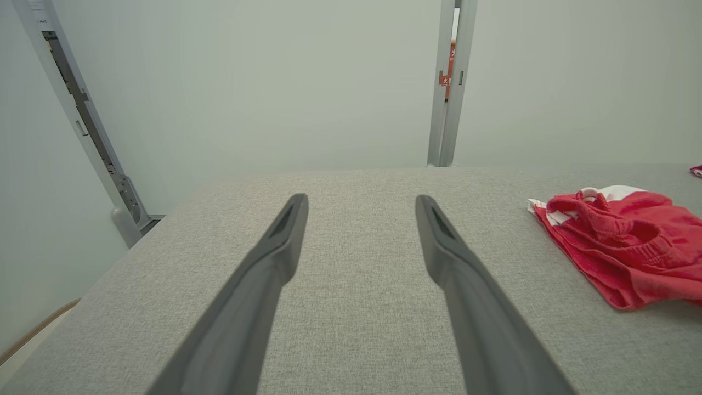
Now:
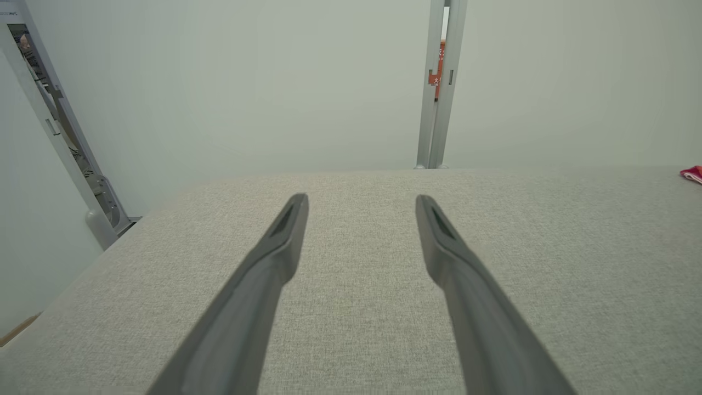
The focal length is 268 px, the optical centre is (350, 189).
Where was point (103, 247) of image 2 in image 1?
[128, 244]
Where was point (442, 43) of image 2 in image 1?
[452, 43]
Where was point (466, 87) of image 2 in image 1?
[477, 87]
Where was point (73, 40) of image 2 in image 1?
[98, 46]
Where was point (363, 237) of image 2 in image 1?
[379, 229]
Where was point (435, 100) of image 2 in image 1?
[446, 100]
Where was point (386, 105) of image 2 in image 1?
[398, 106]
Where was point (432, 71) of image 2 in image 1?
[442, 72]
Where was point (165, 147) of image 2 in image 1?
[184, 147]
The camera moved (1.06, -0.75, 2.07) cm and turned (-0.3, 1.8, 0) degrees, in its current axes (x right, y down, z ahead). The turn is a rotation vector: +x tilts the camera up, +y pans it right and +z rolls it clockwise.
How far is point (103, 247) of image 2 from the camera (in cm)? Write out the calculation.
Same point in image 1: (128, 244)
Lens distortion: too large to triangulate
Depth ≈ 65.2 cm
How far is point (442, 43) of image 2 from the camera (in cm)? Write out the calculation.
Same point in image 1: (452, 43)
Lens distortion: small
Corrected for the turn = (452, 43) rotated by (0.3, -1.8, 0) degrees = (443, 43)
Shift in x = 443 − 442 = 1 px, too small to triangulate
Depth ≈ 64.1 cm
